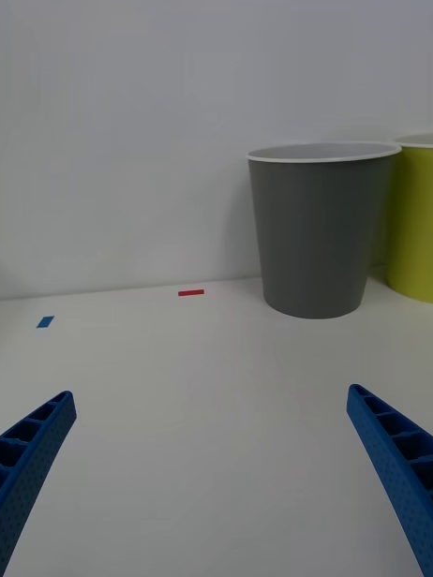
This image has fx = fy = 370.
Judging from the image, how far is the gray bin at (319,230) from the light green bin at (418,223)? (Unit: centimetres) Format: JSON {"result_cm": 17.4}
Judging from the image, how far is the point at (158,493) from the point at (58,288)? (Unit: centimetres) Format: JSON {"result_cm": 47.0}
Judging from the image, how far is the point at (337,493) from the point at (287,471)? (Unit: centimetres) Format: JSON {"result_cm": 4.3}
